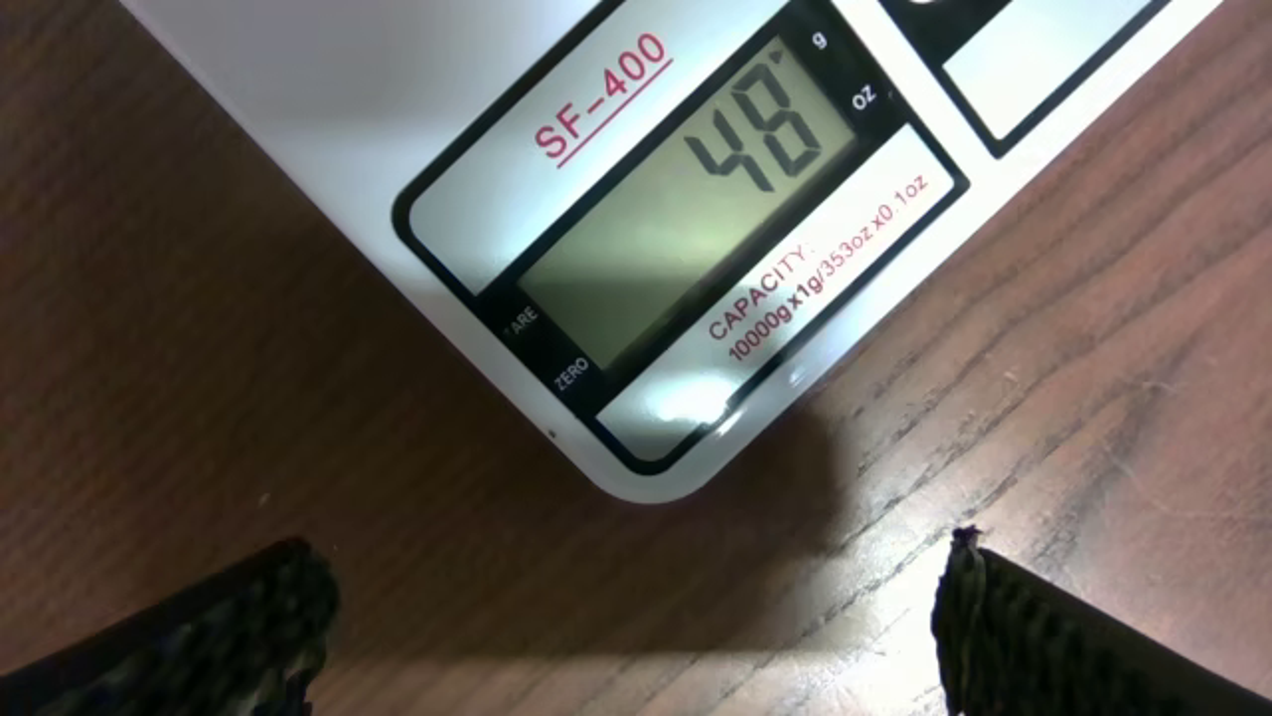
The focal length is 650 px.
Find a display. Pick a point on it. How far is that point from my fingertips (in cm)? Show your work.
Where the fingertips would meet: pixel (634, 587), depth ≈ 9.5 cm
Display: pixel (633, 261), depth ≈ 9.5 cm
Forward = object depth - fingertip depth = 9.5 - 9.5 = 0.0 cm
Right of the fingertips ≈ 0.0 cm
Down from the fingertips ≈ -4.8 cm
Total distance = √(forward² + right² + down²) = √(0.0² + 0.0² + (-4.8)²) = 4.8 cm
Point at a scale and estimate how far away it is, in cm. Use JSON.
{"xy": [656, 185], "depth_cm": 9.4}
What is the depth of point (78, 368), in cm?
11.2
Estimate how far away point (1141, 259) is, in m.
0.117
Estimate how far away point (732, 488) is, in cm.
11.7
